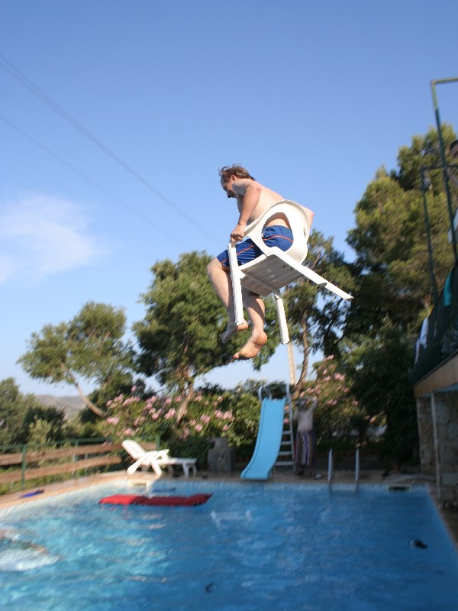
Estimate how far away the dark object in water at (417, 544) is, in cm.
528.5
